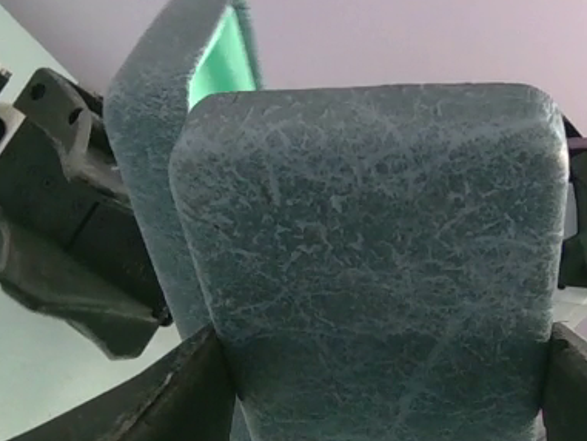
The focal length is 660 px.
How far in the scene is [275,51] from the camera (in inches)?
33.03

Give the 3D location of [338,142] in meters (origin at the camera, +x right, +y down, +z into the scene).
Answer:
(0.007, -0.012, 0.101)

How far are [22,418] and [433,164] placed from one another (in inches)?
16.58

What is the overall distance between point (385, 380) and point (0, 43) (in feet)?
2.47

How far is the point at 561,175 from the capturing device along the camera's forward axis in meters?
0.10

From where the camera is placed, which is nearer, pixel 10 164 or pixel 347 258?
pixel 347 258

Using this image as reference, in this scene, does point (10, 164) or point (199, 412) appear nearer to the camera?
point (199, 412)

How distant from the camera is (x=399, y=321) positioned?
0.12 m

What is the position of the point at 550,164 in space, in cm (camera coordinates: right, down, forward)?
(3.9, -0.9, 9.5)

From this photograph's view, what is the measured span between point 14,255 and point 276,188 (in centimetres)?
16.1

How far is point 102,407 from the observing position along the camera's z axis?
0.320 feet

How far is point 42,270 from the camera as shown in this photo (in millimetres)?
234

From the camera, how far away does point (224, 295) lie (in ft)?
0.39

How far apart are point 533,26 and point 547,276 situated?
2.459ft

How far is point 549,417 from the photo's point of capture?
12.2 cm

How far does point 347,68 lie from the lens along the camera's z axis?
0.83 meters

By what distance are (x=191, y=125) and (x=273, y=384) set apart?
0.170 ft

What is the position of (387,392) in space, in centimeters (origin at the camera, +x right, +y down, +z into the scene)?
(1.8, 3.3, 12.4)

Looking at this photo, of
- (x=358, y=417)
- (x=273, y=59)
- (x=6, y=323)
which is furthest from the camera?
(x=273, y=59)

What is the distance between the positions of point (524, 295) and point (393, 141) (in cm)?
3.5

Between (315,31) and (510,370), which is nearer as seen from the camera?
(510,370)

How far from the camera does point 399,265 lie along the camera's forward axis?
0.11 m

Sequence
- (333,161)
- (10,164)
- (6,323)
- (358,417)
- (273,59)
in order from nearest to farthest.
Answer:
(333,161)
(358,417)
(10,164)
(6,323)
(273,59)
